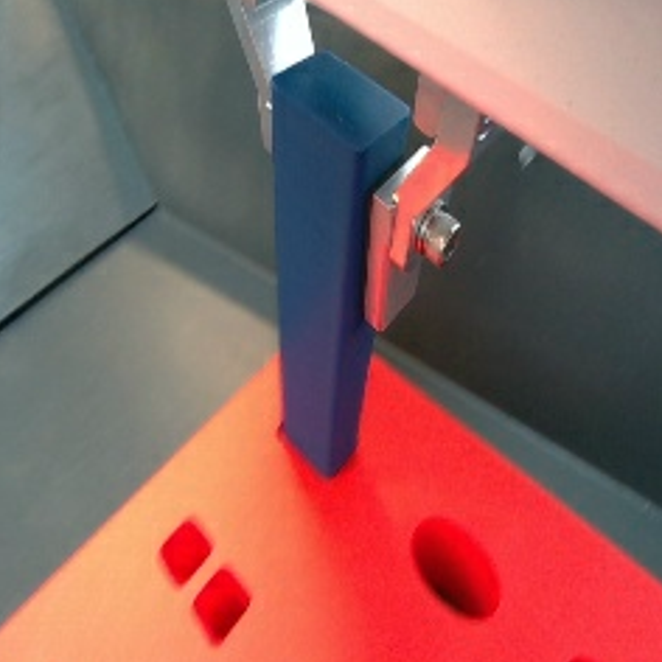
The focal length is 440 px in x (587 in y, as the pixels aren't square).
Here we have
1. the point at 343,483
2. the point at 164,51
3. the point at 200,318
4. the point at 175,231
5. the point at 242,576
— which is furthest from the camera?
the point at 175,231

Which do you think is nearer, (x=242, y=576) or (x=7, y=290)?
(x=242, y=576)

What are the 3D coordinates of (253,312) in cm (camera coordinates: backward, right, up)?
(-33.7, -5.9, 1.0)

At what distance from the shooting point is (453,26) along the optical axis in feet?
0.237

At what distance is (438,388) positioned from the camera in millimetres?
289

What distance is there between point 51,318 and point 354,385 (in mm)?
289

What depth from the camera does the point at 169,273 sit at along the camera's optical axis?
368mm

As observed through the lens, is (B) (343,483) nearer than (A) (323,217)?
No

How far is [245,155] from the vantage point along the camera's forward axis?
34.0 centimetres

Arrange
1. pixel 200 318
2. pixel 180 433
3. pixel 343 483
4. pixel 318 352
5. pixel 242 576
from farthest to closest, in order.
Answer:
1. pixel 200 318
2. pixel 180 433
3. pixel 343 483
4. pixel 242 576
5. pixel 318 352

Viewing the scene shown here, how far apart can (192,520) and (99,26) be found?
369mm

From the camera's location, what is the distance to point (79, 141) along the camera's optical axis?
393mm

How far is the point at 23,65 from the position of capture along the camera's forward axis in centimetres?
37.8

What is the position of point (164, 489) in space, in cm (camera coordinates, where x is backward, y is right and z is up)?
(-20.2, -7.8, -5.6)

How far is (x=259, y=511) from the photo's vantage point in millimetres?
195

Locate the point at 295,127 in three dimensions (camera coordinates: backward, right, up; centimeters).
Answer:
(-11.7, -0.9, 4.1)

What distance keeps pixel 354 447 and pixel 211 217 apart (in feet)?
0.794

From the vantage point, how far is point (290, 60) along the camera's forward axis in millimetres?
128

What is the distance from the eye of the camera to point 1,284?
340 mm

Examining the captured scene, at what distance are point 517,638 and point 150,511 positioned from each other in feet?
0.518

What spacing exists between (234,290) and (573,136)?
0.309m

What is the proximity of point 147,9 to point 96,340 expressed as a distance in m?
0.206

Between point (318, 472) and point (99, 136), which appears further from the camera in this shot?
point (99, 136)
